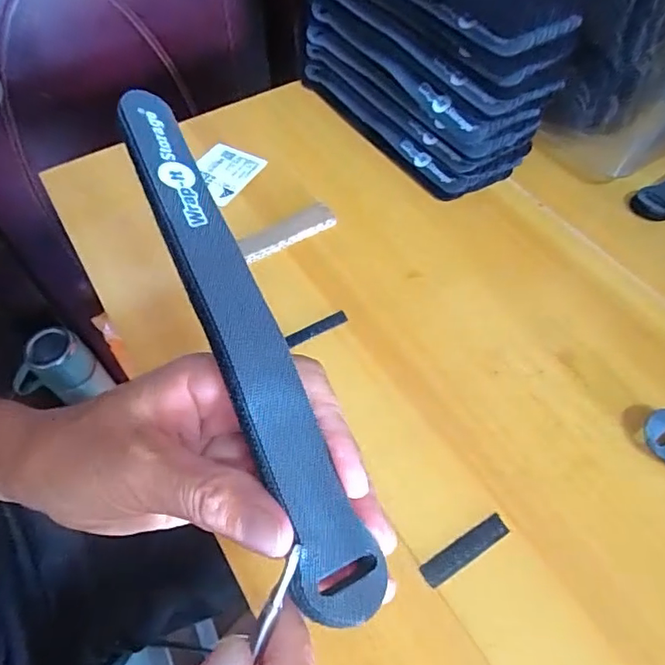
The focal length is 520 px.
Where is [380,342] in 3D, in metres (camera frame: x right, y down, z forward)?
(0.029, 0.006, 0.313)

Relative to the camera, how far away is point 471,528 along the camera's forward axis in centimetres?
25.0

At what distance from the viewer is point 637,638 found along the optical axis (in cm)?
22.1

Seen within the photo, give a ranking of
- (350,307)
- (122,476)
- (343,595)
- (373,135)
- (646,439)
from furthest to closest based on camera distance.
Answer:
1. (373,135)
2. (350,307)
3. (646,439)
4. (122,476)
5. (343,595)

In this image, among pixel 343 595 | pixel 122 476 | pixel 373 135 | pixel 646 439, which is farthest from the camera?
pixel 373 135

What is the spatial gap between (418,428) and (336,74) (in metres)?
0.313

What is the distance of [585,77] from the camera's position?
36.4 centimetres

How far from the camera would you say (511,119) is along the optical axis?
34.0cm

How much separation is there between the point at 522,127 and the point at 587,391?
186mm

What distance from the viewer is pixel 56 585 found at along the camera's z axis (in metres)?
0.311

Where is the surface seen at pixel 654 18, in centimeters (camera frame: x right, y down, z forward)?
(19.8, -19.3, 31.8)

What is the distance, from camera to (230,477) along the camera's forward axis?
162mm

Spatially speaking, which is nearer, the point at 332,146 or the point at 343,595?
the point at 343,595

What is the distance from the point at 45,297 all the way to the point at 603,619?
0.660 metres

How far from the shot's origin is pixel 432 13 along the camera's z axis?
329 millimetres

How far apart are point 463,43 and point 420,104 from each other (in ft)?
0.177

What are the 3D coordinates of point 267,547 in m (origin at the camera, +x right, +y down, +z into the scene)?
(-0.019, 0.062, 0.149)

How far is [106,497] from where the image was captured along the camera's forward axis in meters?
0.172

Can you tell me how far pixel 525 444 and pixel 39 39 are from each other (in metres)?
0.508

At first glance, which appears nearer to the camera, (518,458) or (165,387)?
(165,387)

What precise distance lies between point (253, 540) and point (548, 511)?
0.165 meters

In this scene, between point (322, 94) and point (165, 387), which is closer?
point (165, 387)

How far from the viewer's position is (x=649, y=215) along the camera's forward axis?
1.196ft
